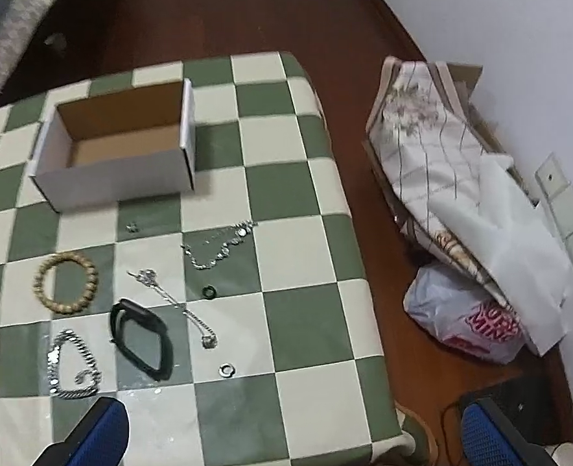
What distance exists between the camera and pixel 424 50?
1.246 meters

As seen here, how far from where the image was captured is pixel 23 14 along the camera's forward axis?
75.7cm

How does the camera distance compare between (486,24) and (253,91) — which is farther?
(486,24)

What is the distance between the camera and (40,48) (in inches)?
54.90

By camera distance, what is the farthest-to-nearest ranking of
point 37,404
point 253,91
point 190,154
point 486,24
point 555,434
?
point 486,24 > point 555,434 > point 253,91 > point 190,154 > point 37,404

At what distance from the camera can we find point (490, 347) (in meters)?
0.701

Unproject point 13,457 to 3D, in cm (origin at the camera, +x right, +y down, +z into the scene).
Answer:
(-28.1, 21.3, 28.6)

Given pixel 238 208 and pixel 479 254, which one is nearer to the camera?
pixel 238 208

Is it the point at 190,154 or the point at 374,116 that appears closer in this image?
the point at 190,154

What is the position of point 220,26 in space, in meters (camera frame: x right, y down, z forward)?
(-0.261, -0.833, 1.435)

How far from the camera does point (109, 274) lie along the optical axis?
395 millimetres

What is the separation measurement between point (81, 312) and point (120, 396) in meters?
0.100

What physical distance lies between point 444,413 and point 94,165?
0.789 meters

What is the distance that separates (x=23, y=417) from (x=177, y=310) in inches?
8.04

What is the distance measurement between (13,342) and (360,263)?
38.9 centimetres

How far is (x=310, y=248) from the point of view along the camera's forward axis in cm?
41.9

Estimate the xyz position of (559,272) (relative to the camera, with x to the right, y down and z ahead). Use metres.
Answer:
(0.501, 0.057, 0.608)

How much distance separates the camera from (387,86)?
84.6cm

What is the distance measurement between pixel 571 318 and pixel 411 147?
20.21 inches

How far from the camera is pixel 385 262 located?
0.932m

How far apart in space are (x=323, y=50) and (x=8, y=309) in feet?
4.364

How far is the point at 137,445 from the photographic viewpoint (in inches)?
12.15

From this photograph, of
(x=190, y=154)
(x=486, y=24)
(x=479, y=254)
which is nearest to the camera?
(x=190, y=154)
